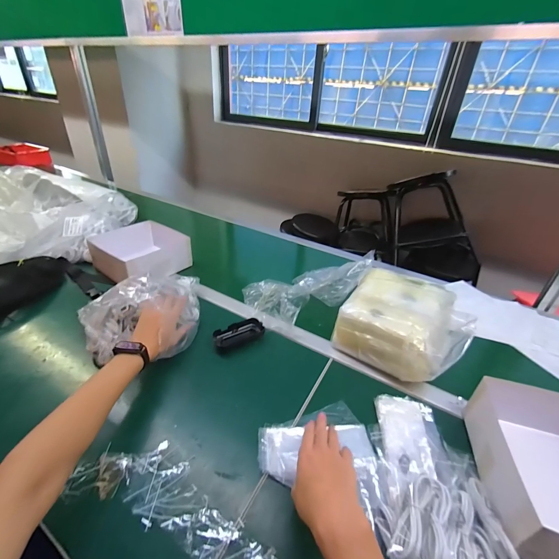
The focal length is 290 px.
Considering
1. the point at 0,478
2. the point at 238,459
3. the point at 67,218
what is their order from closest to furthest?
the point at 0,478 → the point at 238,459 → the point at 67,218

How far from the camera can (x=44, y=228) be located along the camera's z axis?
0.842 m

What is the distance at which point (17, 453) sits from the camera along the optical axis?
0.316m

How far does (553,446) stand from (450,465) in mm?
220

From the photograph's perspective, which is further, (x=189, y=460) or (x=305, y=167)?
(x=305, y=167)

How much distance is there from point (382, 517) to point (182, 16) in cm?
139.0

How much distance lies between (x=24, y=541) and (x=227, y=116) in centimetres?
229.6

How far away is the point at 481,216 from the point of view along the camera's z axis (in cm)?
126.0

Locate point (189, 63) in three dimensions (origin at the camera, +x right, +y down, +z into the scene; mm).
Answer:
(-607, -1458, 1871)

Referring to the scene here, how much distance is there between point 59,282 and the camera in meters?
0.781

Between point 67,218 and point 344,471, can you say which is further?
point 67,218

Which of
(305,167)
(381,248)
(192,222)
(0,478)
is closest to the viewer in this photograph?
(0,478)

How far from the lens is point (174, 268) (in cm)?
82.9

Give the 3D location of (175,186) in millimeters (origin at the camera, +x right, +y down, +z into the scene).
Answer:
(-827, -746, 2266)

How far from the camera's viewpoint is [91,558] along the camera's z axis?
354mm

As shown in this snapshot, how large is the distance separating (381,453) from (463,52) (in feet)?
5.406

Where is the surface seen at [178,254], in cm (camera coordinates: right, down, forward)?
(-28.9, -7.5, 82.4)

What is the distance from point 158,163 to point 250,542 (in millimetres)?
2174

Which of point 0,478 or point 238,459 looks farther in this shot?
point 238,459

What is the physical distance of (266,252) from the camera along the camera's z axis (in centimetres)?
283.4

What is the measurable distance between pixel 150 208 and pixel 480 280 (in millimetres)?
2278

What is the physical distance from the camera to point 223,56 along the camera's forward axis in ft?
6.034

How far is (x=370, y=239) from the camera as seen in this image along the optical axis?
5.482 feet
